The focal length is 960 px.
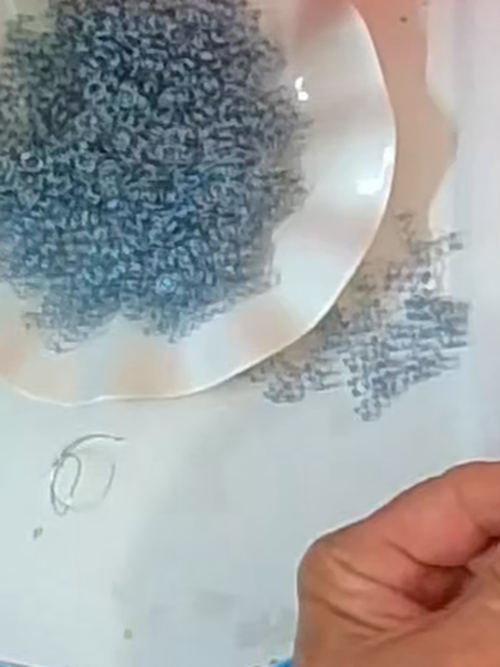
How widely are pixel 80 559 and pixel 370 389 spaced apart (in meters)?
0.12

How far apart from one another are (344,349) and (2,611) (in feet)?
0.50

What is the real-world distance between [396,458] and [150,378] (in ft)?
0.29

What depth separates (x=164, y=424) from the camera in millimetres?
343

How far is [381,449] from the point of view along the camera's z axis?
336 mm

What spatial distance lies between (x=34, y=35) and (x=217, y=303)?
130 millimetres

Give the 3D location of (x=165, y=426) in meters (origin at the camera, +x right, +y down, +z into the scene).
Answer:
(-0.030, 0.033, 0.343)

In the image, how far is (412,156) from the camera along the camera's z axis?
0.36m

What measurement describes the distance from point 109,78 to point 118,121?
1.9 cm

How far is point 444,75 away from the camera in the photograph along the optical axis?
0.36m

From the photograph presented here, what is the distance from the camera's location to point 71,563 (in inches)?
13.33

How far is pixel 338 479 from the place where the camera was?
0.34 m

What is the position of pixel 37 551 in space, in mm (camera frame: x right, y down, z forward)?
(-76, 77, 341)

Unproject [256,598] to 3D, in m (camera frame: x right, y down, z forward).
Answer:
(0.002, 0.090, 0.329)

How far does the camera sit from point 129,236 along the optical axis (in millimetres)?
339

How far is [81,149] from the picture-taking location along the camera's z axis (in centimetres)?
34.2

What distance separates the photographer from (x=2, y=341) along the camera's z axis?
0.34 m
